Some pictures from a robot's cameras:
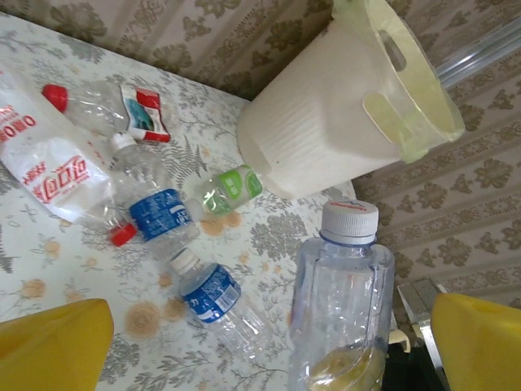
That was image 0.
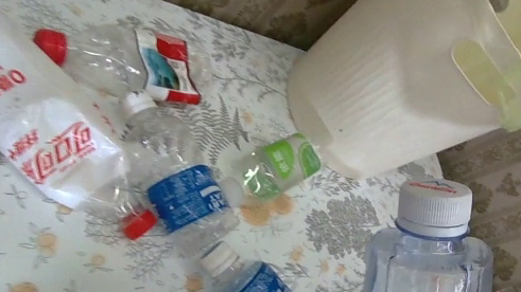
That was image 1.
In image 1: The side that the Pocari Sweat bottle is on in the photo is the left.
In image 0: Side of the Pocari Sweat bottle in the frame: left.
